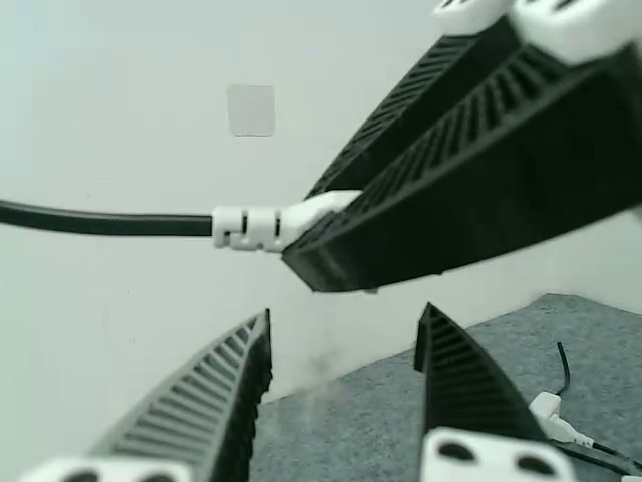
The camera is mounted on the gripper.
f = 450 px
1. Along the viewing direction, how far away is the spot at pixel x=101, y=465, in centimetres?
Looks like 7.5 centimetres.
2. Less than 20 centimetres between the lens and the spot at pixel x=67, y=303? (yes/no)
No
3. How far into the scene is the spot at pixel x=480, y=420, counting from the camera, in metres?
0.082 metres from the camera.
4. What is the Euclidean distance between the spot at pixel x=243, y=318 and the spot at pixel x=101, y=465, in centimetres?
They're about 48.3 centimetres apart.
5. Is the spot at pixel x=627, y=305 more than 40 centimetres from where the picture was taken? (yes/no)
Yes
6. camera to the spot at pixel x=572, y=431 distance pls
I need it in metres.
About 0.434 metres from the camera.
